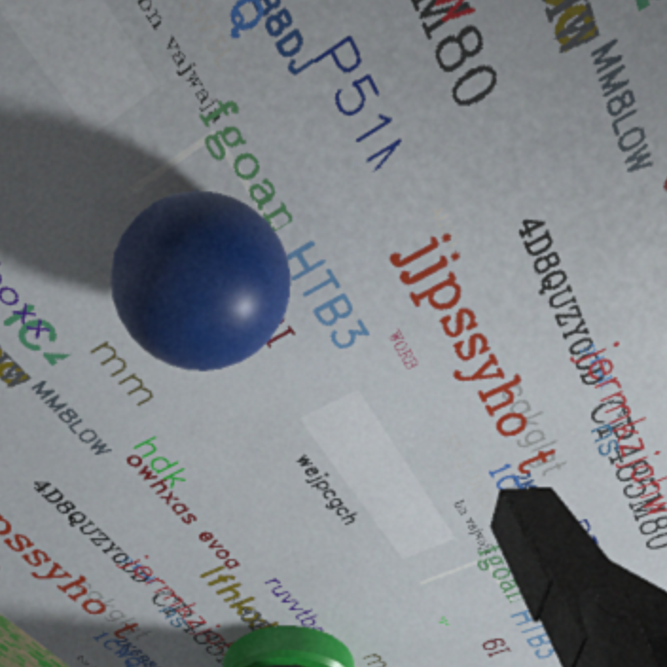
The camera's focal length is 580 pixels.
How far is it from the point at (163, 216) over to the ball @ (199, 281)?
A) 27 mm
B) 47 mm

A) 27 mm

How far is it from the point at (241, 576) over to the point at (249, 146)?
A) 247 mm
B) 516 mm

A) 247 mm

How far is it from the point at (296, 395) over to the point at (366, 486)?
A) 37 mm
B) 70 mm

B) 70 mm

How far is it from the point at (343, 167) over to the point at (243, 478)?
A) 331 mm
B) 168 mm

B) 168 mm

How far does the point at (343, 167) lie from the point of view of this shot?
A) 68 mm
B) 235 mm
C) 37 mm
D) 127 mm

B) 235 mm

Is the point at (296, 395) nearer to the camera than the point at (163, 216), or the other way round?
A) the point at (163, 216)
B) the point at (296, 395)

A) the point at (163, 216)

